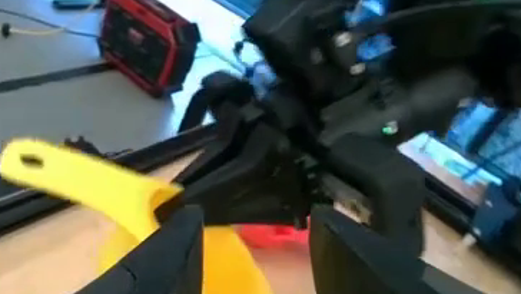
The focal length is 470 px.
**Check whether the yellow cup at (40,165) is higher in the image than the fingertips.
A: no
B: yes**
B: yes

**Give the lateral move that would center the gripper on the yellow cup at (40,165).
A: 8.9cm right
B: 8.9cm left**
B: 8.9cm left

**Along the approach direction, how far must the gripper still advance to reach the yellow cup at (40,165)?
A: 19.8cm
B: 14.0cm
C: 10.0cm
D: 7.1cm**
C: 10.0cm

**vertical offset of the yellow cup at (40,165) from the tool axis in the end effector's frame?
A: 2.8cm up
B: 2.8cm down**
B: 2.8cm down

